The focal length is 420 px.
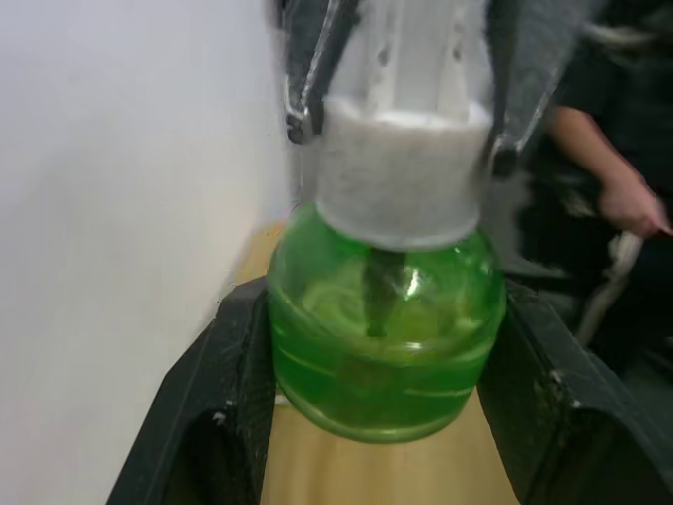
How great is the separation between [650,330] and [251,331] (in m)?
1.031

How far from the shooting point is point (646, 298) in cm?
83.0

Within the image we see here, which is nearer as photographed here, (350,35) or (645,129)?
(350,35)

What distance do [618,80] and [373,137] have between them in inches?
40.05

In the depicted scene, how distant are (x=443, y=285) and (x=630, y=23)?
1042mm

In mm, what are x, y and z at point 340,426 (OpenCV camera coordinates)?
(1, 33, 76)

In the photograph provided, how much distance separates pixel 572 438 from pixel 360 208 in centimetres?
4.4

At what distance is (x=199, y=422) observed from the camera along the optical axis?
0.057 metres

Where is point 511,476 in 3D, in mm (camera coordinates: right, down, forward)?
(30, 39, 70)

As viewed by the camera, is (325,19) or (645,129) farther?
(645,129)

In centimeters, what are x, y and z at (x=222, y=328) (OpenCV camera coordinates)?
(-1.9, 1.3, 6.8)

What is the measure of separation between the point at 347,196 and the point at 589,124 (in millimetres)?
952

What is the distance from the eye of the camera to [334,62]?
60mm

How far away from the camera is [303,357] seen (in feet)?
0.229

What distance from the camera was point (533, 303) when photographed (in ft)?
0.233

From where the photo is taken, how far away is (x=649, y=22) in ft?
2.636

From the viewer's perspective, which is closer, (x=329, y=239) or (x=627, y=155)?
(x=329, y=239)

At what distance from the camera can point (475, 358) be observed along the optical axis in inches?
2.65

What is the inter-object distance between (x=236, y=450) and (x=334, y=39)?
6.1 centimetres

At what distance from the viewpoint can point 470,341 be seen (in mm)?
66

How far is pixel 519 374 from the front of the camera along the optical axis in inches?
2.60
